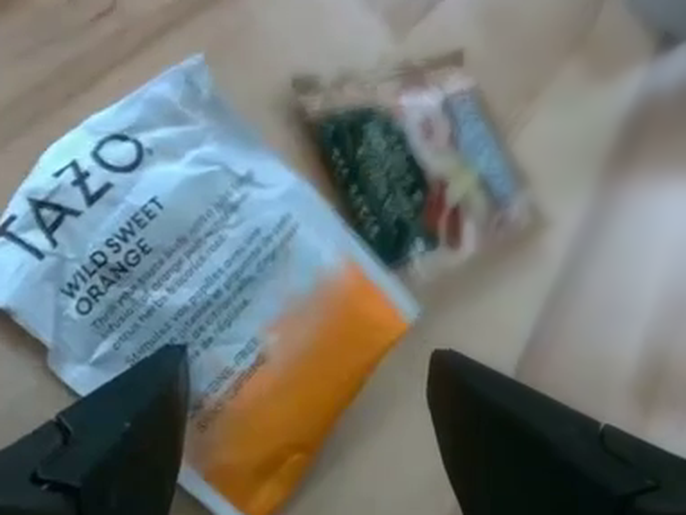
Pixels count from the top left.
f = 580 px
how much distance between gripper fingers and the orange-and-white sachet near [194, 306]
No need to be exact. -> Estimated at 3 cm.
